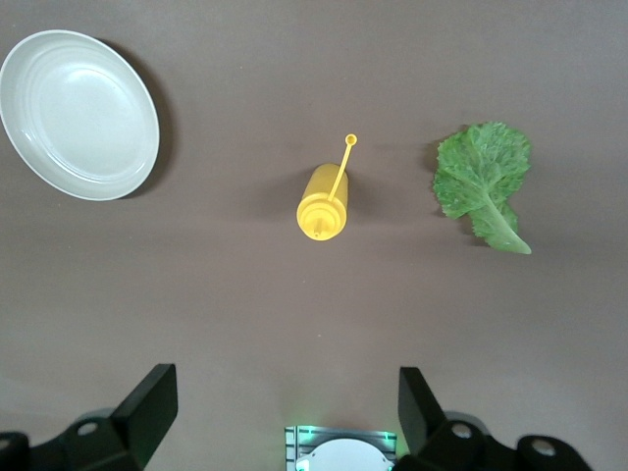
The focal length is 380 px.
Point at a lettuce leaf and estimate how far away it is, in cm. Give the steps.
Location: (483, 159)
Edge pixels: (481, 124), (481, 236)
Apparent size = 236 − 124 = 112 px
Physical size ≈ 13.8 cm
Distance = focal length × physical size / apparent size = 380 × 13.8 / 112 = 46.8 cm
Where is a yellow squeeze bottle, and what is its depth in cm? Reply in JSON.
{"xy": [321, 211], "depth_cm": 34.6}
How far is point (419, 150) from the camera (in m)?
0.464
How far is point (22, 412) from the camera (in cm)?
70.4
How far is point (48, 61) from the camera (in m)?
0.446
